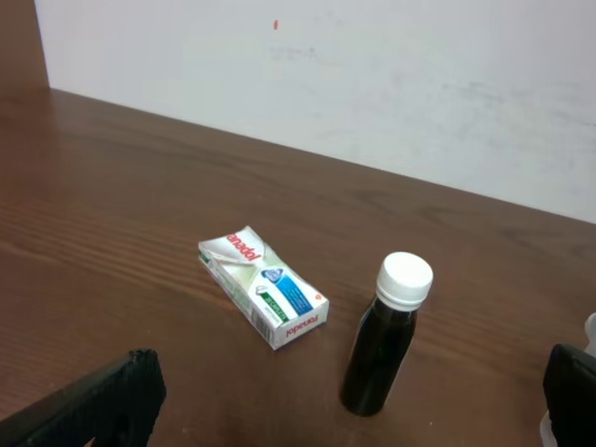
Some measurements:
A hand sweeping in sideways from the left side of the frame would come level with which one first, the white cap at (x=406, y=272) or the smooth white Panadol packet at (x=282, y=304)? the smooth white Panadol packet
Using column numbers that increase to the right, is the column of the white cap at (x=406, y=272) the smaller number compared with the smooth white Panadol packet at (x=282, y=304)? no
